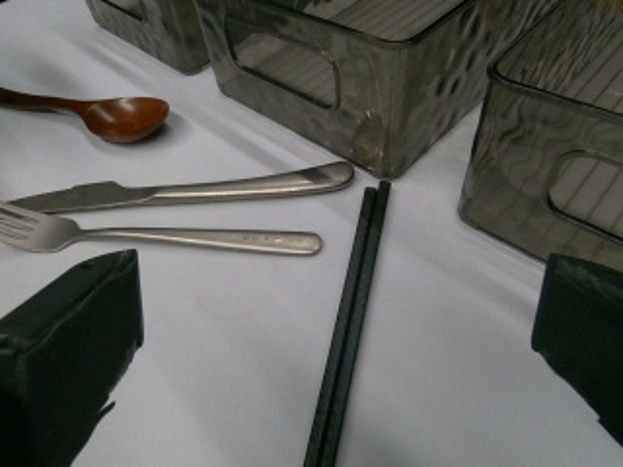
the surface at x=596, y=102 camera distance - 9.8 inches.
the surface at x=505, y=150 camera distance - 6.5 inches.
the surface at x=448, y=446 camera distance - 5.7 inches.
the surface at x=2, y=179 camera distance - 10.1 inches.
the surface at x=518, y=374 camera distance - 6.2 inches.
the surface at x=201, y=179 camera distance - 9.4 inches.
